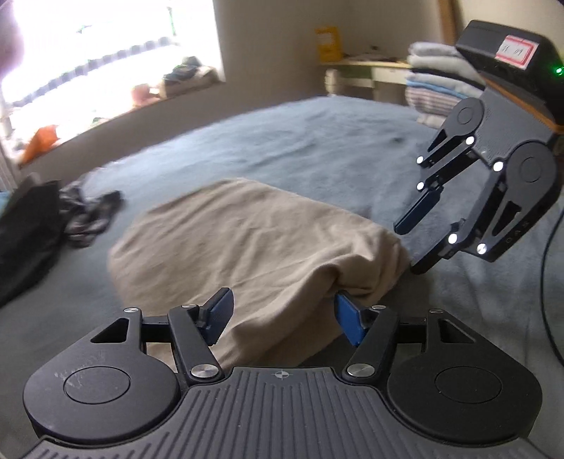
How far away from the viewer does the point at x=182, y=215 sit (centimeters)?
28.2 cm.

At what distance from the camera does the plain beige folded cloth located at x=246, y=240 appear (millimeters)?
249 mm.

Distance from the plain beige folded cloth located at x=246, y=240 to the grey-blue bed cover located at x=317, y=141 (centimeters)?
39.1 cm.

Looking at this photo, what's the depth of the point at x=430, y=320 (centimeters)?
8.2 cm.

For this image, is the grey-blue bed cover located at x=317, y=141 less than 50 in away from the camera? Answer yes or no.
Yes.

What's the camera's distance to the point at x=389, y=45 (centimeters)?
151.8 cm.

